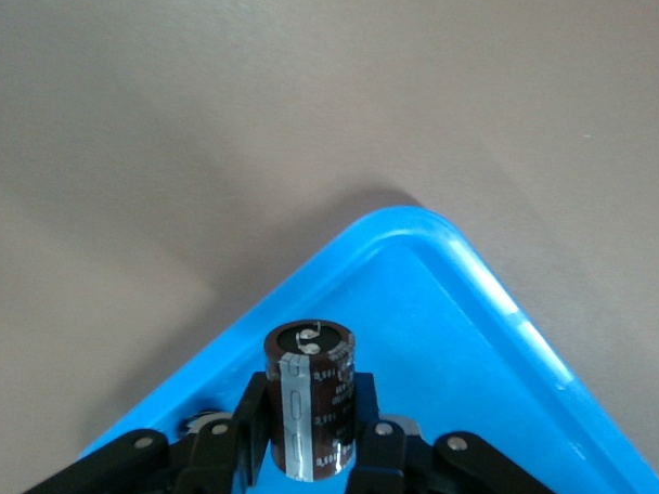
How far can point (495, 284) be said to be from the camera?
19.8 cm

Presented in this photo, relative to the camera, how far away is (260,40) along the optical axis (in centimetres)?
21.3

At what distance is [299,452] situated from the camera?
0.439 ft

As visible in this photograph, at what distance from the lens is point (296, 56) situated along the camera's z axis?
214mm

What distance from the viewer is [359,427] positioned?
0.406 ft

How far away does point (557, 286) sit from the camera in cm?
23.2

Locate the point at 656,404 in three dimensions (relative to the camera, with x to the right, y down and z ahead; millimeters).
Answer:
(195, 94, 243)

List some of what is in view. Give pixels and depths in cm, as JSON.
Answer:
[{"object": "tray", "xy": [499, 346], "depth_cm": 23.3}, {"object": "dark brown electrolytic capacitor", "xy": [311, 405], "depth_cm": 12.8}]

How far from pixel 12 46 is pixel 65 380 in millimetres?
188

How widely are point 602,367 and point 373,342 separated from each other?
0.136 metres

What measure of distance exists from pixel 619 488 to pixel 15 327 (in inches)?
14.47

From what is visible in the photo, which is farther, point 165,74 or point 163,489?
point 165,74

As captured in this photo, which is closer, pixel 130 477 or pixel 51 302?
pixel 130 477

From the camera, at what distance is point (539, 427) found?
0.810ft

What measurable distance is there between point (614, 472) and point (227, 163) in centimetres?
27.2

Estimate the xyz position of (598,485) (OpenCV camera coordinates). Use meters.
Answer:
(0.167, 0.148, 0.253)

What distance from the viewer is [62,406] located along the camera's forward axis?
0.260m

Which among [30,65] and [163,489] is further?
[30,65]
